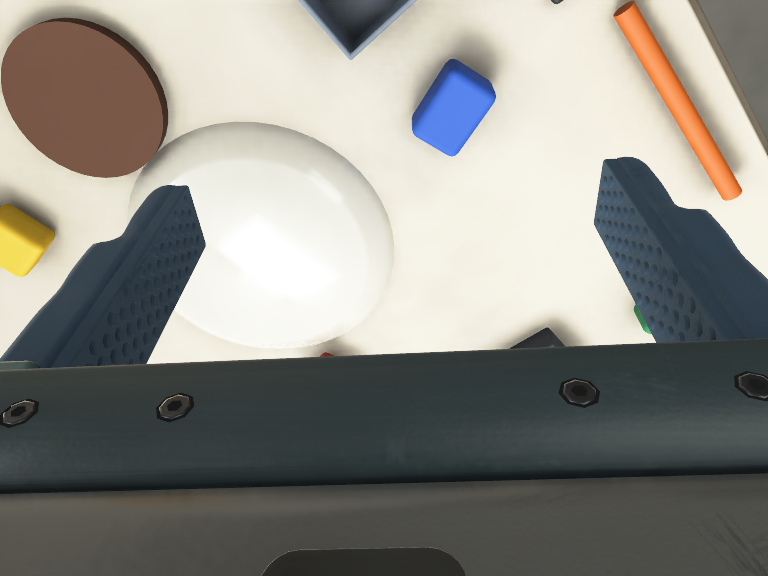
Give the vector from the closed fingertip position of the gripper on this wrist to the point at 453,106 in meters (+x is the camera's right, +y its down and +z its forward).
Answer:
(0.036, -0.078, 0.164)

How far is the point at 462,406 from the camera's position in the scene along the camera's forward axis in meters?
0.070

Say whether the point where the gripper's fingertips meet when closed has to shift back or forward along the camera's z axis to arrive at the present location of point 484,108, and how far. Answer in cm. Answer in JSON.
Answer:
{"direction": "forward", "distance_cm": 16.5}

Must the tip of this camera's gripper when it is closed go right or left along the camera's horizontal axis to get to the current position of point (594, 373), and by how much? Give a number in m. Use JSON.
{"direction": "right", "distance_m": 0.024}

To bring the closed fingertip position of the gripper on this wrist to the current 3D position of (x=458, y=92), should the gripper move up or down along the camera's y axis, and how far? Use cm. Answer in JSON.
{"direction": "up", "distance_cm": 8.5}

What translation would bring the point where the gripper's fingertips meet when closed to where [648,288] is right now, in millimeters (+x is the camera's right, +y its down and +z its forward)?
(54, 23, -38)

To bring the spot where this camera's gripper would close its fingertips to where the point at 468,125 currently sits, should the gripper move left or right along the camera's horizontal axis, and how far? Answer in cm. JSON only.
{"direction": "right", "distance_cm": 4.6}

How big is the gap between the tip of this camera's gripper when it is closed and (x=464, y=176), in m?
0.230

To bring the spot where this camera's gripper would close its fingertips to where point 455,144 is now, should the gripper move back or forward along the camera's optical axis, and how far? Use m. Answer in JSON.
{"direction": "forward", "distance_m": 0.177}

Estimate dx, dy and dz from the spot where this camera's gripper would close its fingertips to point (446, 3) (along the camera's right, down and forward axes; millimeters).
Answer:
(32, -133, 159)

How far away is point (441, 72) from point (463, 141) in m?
0.041

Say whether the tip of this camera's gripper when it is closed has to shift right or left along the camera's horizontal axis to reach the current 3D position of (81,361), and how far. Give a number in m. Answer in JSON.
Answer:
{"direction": "left", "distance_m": 0.058}

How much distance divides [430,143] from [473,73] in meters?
0.045

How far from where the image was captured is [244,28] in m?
0.331

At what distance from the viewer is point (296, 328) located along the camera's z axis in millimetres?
442

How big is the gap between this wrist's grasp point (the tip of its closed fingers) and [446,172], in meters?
0.227

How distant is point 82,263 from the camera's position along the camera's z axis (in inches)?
5.07

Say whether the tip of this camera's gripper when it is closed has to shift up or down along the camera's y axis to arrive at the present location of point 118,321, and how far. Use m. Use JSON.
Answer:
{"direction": "down", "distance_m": 0.030}

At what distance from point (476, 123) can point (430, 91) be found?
0.108ft

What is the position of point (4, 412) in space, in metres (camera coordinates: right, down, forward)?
(-0.049, 0.016, 0.076)
